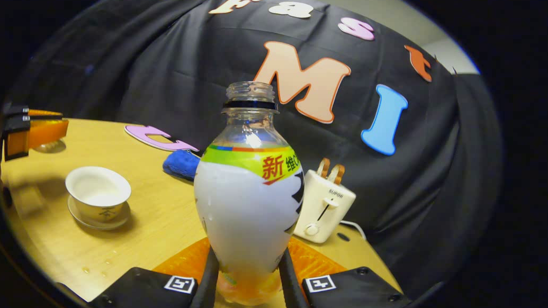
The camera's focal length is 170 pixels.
Figure out whether pixel (146, 68) or pixel (132, 261) is nearer the camera.
[A] pixel (146, 68)
[B] pixel (132, 261)
Answer:
[B] pixel (132, 261)
Depth estimate for pixel (377, 210), please.
[A] 130.2 cm
[B] 60.9 cm
[C] 278.3 cm
Answer:
[B] 60.9 cm
I want the one farther from the camera, pixel (241, 92) or pixel (297, 52).
[A] pixel (297, 52)
[B] pixel (241, 92)
Answer:
[A] pixel (297, 52)
What's the depth of pixel (267, 241) in this frame?
[A] 4.0 cm
[B] 5.7 cm
[C] 2.8 cm
[D] 8.1 cm
Answer:
[D] 8.1 cm
Is pixel (321, 58) at less than 140 cm from the camera?
[A] Yes
[B] No
Answer:
[A] Yes
